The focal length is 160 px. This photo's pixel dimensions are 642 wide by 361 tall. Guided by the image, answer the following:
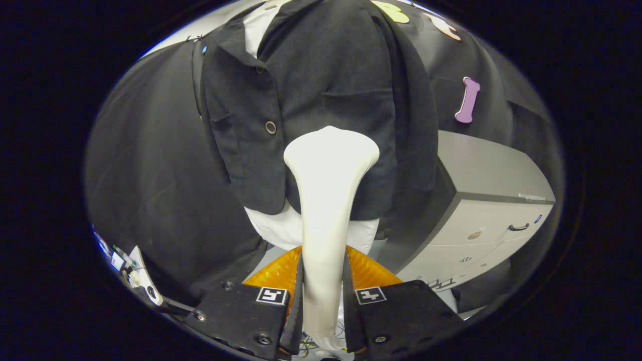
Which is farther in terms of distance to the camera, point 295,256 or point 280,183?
point 280,183

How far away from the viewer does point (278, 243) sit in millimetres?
437

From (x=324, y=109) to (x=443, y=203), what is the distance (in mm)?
249

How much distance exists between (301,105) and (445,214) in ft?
0.986

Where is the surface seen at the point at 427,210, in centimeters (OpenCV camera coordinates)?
(19.6, 6.0, 26.3)

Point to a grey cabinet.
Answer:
[491,210]

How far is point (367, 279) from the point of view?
85 mm

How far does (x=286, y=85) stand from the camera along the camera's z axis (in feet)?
0.656

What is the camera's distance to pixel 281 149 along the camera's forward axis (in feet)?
0.841

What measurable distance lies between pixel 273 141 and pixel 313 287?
24.4 centimetres

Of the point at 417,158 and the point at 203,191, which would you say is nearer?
the point at 417,158

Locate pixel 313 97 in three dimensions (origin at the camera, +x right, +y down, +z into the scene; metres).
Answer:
(-0.018, -0.142, 0.203)

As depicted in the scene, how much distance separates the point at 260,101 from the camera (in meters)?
0.218

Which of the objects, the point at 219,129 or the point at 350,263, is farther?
the point at 219,129

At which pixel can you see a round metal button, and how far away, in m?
[271,127], 0.240 m

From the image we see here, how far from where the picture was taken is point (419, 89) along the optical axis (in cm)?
16.4

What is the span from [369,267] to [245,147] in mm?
295

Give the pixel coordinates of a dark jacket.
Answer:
(321, 95)

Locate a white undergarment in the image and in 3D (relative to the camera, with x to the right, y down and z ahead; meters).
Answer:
[281, 228], at (-0.113, 0.132, 0.385)

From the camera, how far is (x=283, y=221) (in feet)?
1.202

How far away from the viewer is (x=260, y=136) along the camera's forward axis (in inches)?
9.96
